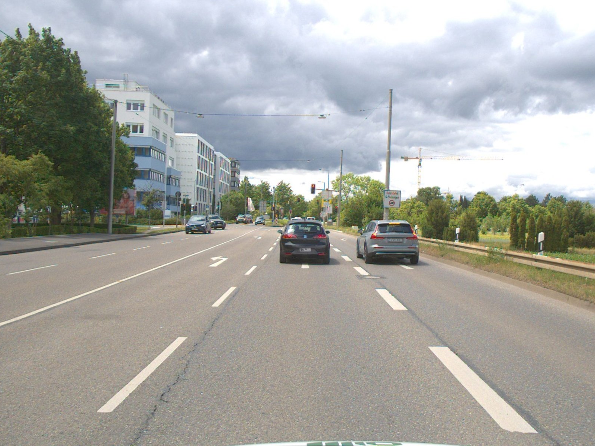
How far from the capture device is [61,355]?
6.73m

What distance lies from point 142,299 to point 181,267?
710 centimetres

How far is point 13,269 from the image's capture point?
1719cm

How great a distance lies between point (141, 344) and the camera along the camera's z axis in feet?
24.0

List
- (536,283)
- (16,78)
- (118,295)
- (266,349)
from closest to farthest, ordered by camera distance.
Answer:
(266,349)
(118,295)
(536,283)
(16,78)

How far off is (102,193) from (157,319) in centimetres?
4098

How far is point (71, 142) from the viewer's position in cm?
3893

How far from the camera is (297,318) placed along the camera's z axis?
9.38 metres

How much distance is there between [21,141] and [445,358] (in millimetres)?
38425

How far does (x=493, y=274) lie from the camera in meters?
15.8

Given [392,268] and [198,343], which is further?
[392,268]

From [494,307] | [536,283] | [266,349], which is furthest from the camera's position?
[536,283]

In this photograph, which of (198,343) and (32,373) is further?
(198,343)

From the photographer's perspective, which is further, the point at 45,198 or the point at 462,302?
the point at 45,198

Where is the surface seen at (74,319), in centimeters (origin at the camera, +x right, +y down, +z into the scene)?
(-328, 135, 899)

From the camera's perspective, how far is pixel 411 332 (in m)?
8.28

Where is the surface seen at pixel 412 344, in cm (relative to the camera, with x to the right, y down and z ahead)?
(143, 144, 744)

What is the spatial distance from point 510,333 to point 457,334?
78cm

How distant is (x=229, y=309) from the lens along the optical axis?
10250 millimetres

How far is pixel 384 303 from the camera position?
35.8 feet

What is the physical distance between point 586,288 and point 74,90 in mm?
36620

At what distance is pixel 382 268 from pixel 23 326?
11769 mm

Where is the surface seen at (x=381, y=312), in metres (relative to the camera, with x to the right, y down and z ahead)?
(1.39, 1.42, 9.91)
